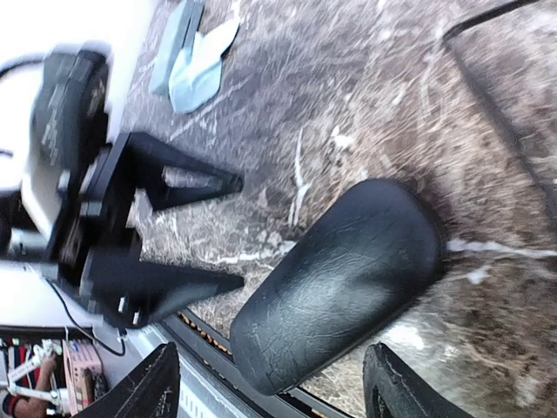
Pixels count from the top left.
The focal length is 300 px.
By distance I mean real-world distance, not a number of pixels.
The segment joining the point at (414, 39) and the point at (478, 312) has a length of 15.8 cm.
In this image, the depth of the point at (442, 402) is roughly 5.4 cm.
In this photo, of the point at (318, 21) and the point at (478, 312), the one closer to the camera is the point at (478, 312).
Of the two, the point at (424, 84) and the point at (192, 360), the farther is the point at (192, 360).
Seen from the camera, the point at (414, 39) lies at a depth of 15.0 cm.
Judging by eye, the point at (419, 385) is 6.3 cm from the camera.
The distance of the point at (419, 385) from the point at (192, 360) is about 27.5 cm.
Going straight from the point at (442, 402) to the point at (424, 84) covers 15.7 cm.
